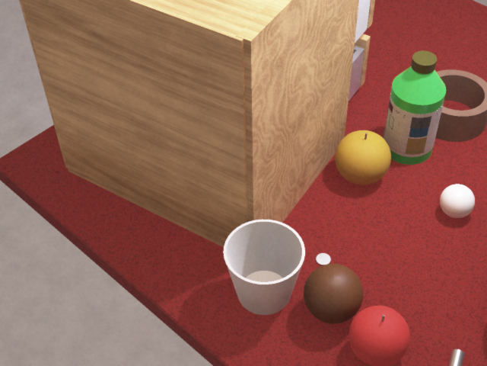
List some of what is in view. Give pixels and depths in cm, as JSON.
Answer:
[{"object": "cup", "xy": [264, 262], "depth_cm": 89.5}]

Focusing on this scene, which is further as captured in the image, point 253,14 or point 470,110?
point 470,110

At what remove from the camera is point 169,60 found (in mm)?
754

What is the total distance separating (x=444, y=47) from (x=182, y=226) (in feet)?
1.77

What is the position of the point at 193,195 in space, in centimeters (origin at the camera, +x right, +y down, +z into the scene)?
(-5.9, 1.5, 89.3)

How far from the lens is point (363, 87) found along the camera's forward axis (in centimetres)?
113.5

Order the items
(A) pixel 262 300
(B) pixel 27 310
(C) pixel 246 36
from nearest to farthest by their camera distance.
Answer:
(C) pixel 246 36 → (A) pixel 262 300 → (B) pixel 27 310

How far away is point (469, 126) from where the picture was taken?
1032 mm

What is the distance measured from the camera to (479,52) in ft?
3.89

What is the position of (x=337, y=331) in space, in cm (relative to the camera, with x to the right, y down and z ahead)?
(10.6, 16.7, 84.8)

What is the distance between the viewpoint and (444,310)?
864mm

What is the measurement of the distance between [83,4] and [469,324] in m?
0.55

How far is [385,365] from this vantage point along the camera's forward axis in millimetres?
794

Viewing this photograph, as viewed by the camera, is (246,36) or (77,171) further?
(77,171)

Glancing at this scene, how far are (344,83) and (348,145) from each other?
3.10 inches

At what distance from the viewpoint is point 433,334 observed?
84.3 cm

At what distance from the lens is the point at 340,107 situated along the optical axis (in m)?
0.98

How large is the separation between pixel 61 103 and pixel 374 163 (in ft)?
1.30
